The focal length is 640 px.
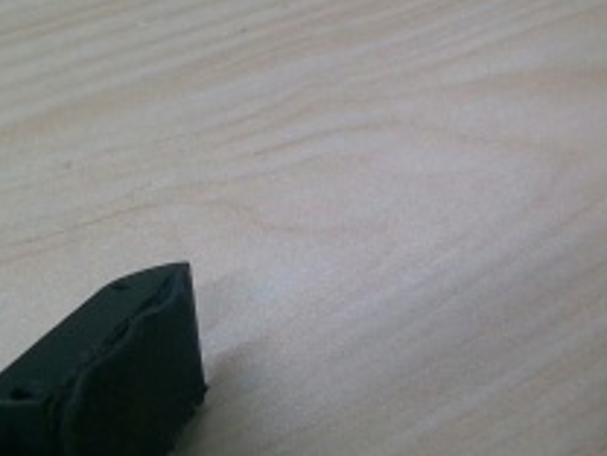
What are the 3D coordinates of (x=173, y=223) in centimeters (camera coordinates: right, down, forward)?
(-2.3, -0.1, 12.3)

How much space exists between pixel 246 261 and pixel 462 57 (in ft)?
0.21

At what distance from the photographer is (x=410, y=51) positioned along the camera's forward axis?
137 mm

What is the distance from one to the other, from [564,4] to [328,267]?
0.274 feet

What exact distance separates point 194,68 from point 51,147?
0.108 ft

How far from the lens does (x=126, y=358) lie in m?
0.07

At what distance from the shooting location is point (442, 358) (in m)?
0.10

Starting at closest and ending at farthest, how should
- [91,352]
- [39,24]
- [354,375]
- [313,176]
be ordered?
[91,352] → [354,375] → [313,176] → [39,24]

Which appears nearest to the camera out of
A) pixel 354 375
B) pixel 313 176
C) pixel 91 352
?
pixel 91 352

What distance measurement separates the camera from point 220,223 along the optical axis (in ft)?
0.40

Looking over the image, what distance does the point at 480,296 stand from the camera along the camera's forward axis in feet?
0.35

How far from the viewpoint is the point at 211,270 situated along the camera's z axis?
11.6cm

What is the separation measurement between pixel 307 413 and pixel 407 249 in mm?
33

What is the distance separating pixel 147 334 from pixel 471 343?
0.05 m

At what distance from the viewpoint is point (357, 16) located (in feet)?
0.48

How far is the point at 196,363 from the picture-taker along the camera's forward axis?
0.09 m

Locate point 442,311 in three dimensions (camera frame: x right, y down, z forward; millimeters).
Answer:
(24, 14, 105)

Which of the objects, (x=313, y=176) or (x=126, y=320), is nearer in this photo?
(x=126, y=320)

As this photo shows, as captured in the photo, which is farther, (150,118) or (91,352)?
(150,118)

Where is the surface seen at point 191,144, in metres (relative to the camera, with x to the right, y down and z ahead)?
(-0.021, -0.016, 0.132)

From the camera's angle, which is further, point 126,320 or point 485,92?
point 485,92

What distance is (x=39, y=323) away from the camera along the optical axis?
116 millimetres

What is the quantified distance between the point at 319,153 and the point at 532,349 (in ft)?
0.18
